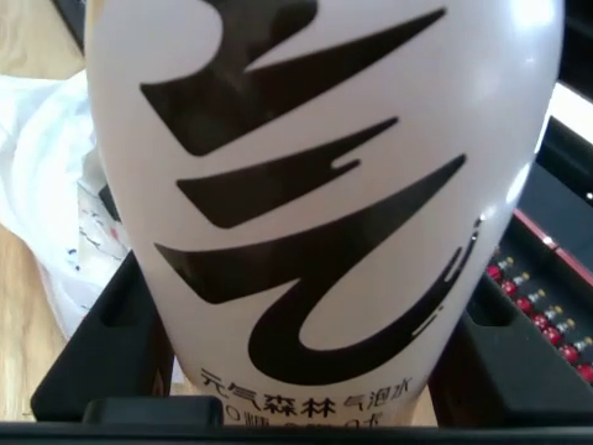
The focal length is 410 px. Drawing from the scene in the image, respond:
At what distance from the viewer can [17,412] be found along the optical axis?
17.9 cm

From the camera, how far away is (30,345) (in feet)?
0.68

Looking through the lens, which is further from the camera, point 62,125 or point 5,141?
point 62,125

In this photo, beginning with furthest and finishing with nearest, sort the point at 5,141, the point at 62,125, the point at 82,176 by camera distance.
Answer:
the point at 82,176
the point at 62,125
the point at 5,141

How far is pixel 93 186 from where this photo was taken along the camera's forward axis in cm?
37.3

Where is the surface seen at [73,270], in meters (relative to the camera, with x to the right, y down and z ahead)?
(-0.133, 0.029, 0.232)

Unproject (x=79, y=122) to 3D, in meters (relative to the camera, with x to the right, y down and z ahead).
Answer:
(-0.178, -0.082, 0.318)

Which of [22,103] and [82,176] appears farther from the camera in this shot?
[82,176]

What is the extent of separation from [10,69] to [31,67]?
0.173 ft

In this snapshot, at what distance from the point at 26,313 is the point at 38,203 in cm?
7.4

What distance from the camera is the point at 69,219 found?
29.1cm

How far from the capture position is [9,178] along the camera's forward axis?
236mm

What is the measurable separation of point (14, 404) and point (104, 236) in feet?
0.58

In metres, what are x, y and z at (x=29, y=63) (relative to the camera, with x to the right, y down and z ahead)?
(-0.306, -0.182, 0.437)

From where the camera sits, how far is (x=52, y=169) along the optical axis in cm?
28.3

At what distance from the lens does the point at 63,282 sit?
0.734 ft

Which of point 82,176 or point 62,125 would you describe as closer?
point 62,125

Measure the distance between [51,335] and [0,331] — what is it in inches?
1.17

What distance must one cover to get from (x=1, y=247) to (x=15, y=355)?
2.86 inches

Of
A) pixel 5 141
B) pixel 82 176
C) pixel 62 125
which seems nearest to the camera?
pixel 5 141

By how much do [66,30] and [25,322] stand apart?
603mm

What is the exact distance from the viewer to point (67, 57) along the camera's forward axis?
55.8 centimetres

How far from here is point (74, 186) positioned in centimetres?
33.2
